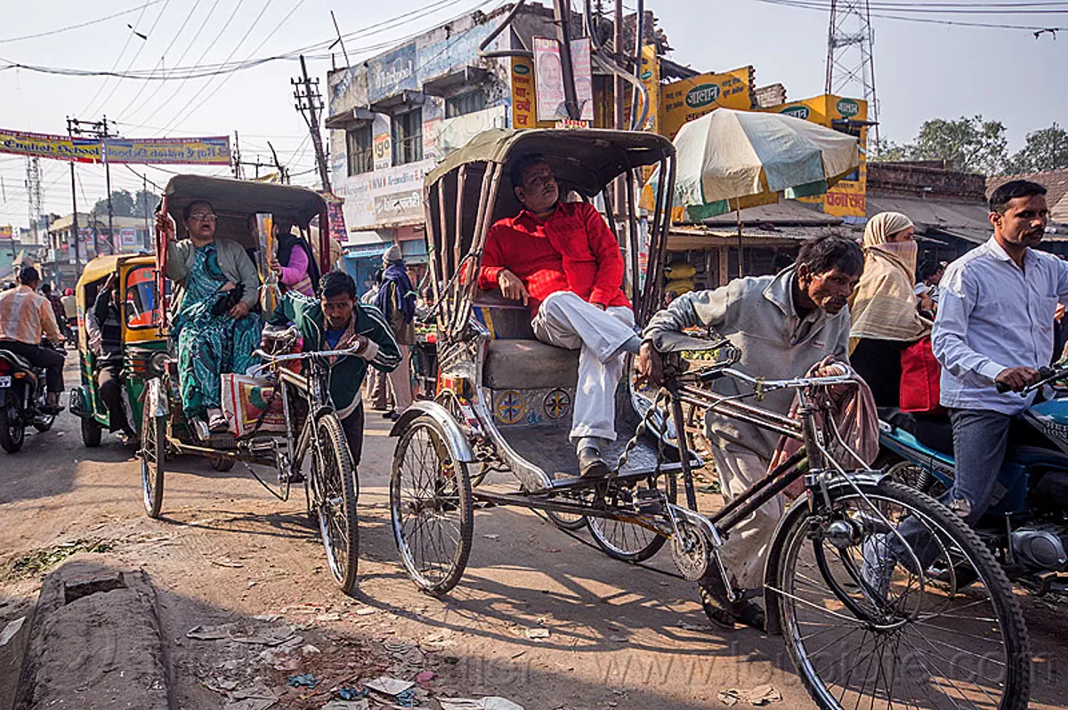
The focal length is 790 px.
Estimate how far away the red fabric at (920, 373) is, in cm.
405.1
